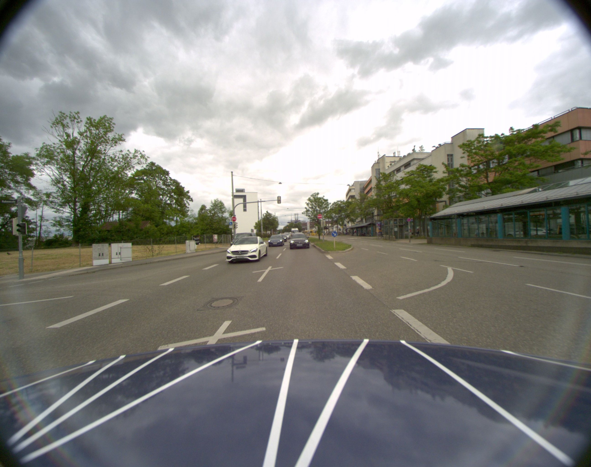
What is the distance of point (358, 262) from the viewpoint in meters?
9.30

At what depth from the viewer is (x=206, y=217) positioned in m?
33.4

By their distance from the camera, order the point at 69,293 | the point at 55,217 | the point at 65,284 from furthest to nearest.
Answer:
the point at 55,217, the point at 65,284, the point at 69,293

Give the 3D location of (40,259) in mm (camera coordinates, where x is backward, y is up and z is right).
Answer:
(-15814, -1823, -19552)

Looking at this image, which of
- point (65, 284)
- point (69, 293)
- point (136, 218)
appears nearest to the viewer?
point (69, 293)

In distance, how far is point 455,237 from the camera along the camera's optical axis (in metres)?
19.8

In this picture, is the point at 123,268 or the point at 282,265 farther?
the point at 123,268

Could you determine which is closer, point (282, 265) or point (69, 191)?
point (282, 265)

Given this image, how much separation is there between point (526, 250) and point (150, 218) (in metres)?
46.7

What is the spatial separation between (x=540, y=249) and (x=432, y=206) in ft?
93.2

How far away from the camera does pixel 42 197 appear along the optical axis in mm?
21914

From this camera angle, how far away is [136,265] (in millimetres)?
13310

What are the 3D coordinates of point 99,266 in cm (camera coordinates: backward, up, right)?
(-1389, -205, -1316)

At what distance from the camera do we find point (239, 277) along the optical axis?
7997 millimetres

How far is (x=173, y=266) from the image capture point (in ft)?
40.5

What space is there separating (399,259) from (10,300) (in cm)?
1431

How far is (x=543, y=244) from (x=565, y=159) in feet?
77.9

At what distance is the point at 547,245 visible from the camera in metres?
12.5

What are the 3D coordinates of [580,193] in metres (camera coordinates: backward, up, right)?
(-12.04, 2.48, 16.45)

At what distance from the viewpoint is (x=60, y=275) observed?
1155 cm

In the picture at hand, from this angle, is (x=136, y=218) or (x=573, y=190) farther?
(x=136, y=218)

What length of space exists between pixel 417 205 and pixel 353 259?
97.3ft

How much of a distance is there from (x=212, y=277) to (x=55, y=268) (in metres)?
13.4
